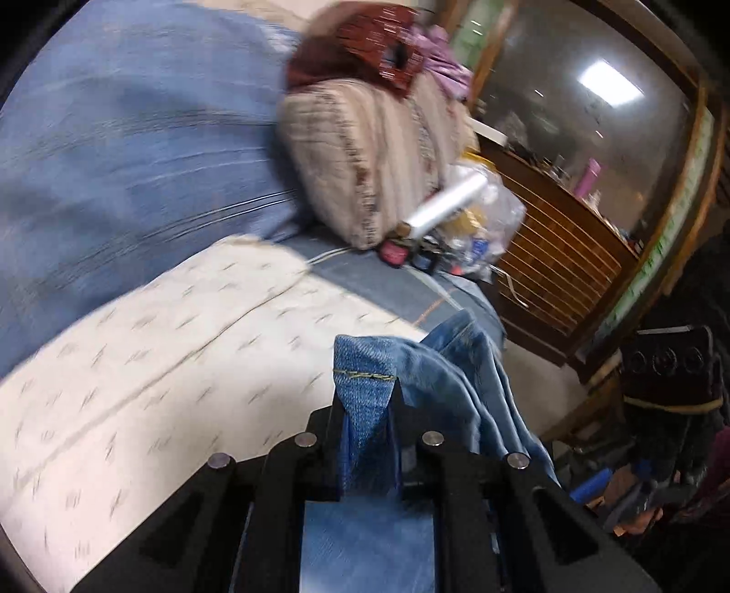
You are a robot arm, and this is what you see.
From the camera, how far is the surface at (269,131)? 40.5 cm
Which one is deeper in the image, the surface at (216,278) or the surface at (553,158)? the surface at (553,158)
Where along the depth axis is the surface at (478,129), counting from the camera? 98.6 cm
Along the viewing direction, how far away is the surface at (521,295)? 131.9 cm
Which has more distance from the camera: the surface at (465,176) or the surface at (134,355)? the surface at (465,176)
How far from the surface at (216,278) is the surface at (553,158)? 153.0 cm
